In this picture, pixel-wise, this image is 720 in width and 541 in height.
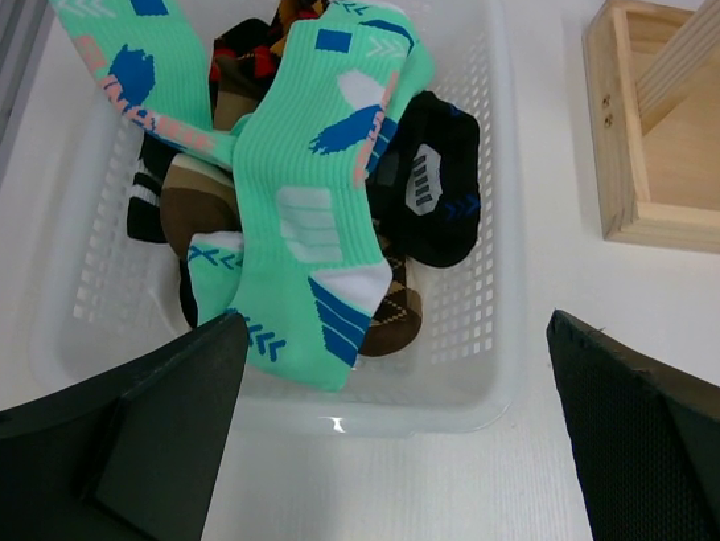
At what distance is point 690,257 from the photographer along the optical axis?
0.45 metres

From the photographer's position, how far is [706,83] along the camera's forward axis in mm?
509

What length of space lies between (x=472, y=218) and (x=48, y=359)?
0.26 meters

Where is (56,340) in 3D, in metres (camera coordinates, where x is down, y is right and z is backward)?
(0.036, -0.158, -0.276)

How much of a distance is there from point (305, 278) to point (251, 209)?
0.05 metres

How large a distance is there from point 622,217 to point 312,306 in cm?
27.5

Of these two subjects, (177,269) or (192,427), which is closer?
(192,427)

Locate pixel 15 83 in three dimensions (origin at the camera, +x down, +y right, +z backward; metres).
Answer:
(-0.157, -0.291, -0.444)

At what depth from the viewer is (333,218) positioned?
0.31m

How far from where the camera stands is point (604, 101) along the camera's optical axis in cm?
46.3

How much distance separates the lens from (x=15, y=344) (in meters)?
0.37

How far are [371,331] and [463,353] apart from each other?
68mm

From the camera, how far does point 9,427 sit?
71 mm

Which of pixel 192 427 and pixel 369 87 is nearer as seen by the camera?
pixel 192 427

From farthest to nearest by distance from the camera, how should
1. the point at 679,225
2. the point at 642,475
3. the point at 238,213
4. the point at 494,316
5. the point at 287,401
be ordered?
the point at 679,225, the point at 238,213, the point at 494,316, the point at 287,401, the point at 642,475

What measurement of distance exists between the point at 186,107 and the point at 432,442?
11.47 inches

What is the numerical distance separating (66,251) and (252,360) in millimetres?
118

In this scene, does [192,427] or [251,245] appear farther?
[251,245]

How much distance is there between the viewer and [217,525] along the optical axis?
13.61 inches

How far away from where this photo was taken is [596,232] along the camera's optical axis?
445mm

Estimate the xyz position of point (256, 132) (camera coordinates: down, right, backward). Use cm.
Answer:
(-8.4, -6.3, -31.6)

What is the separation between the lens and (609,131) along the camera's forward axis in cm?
44.8

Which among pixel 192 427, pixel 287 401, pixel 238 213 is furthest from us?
pixel 238 213
